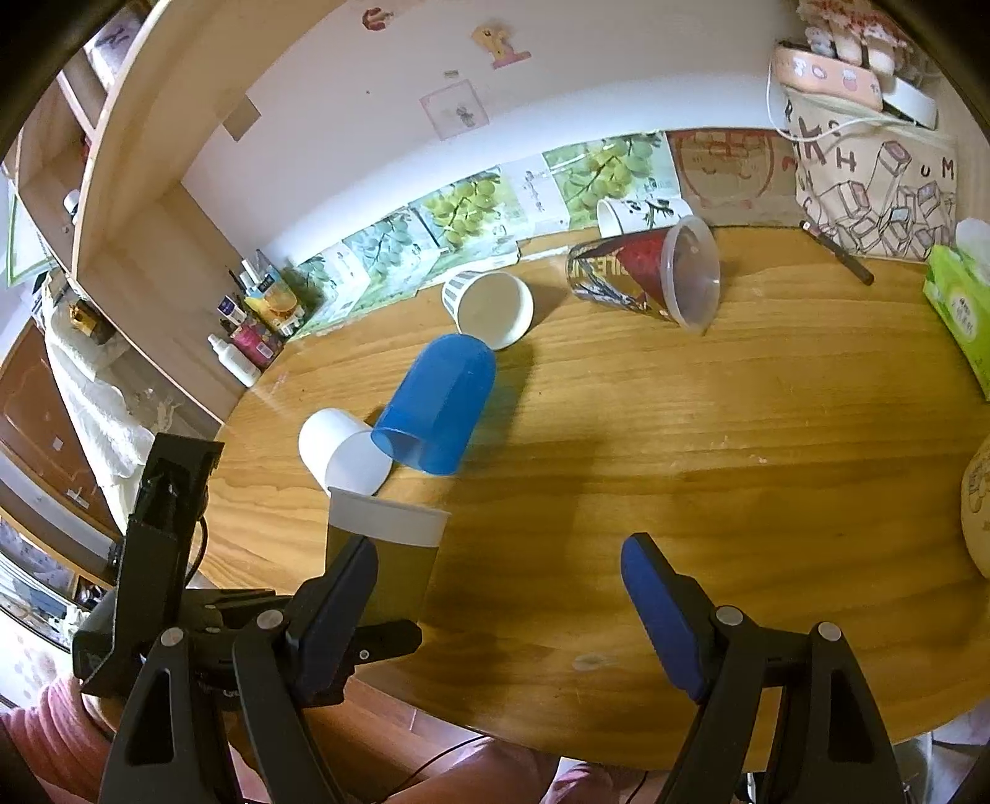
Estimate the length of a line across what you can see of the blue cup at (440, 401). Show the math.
Actual size ≈ 6.2 cm
Edges: (400, 383), (478, 419)
Size in the image = √((478 − 400)² + (419 − 383)²) = 86 px
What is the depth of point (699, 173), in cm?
33.2
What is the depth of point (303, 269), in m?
0.61
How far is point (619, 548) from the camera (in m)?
0.20
